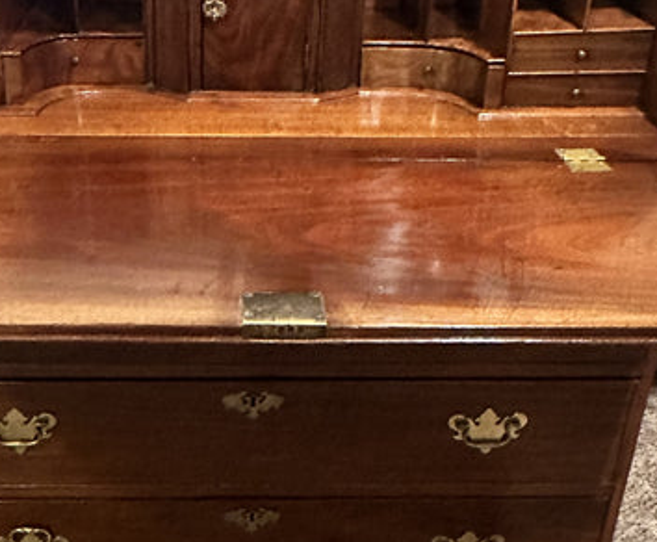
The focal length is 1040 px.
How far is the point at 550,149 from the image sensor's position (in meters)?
1.46

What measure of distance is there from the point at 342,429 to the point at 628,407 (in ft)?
1.22

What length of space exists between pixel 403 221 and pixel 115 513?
22.5 inches

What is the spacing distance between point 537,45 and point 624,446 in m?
0.57

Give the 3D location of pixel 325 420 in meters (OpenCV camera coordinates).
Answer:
(0.00, 0.19, 1.35)

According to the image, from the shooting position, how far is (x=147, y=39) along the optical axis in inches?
59.0

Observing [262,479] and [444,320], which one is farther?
[262,479]

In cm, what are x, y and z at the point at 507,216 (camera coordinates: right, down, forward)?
(21, -7, 127)

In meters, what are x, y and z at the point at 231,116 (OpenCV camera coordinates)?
(-0.14, -0.22, 1.49)

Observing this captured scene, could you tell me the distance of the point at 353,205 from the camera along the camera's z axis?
1.27 metres

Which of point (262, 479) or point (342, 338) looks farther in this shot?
point (262, 479)

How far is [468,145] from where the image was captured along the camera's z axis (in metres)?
1.45

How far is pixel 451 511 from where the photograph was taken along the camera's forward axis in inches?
57.1

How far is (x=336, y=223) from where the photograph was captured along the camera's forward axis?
1.23 m

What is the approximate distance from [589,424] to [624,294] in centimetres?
32

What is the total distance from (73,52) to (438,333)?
0.78 meters

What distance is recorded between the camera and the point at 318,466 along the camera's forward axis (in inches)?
54.7

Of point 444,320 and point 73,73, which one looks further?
point 73,73

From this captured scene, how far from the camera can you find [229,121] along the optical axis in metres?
1.47

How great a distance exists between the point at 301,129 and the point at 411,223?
0.31 metres

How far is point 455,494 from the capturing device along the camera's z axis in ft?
4.69
